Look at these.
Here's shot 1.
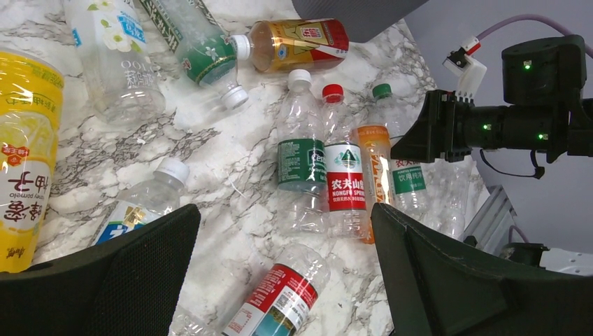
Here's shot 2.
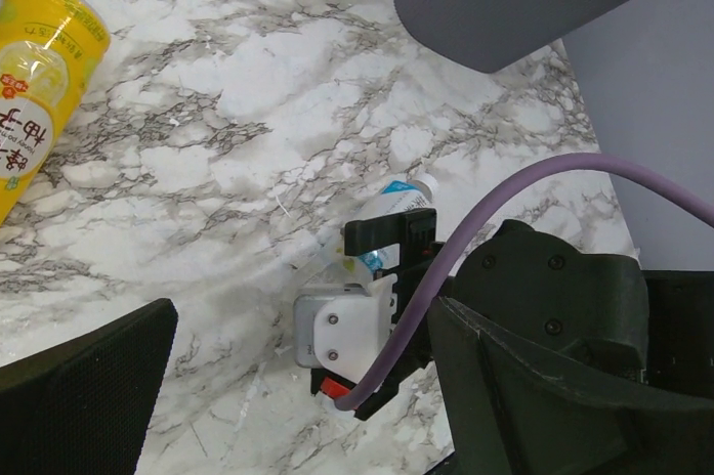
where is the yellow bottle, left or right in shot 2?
left
